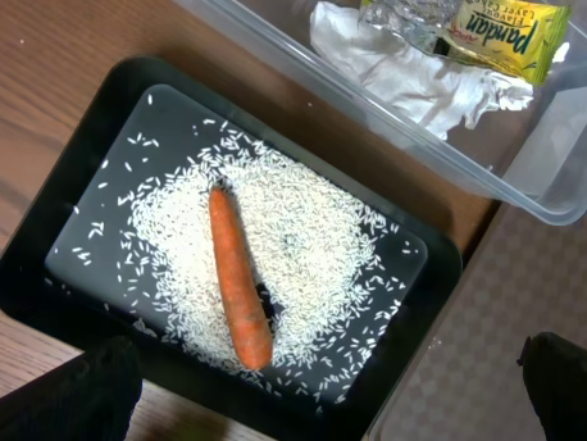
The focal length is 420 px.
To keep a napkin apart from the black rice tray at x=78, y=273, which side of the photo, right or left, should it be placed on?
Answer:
right
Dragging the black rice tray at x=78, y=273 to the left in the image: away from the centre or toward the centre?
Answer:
away from the centre
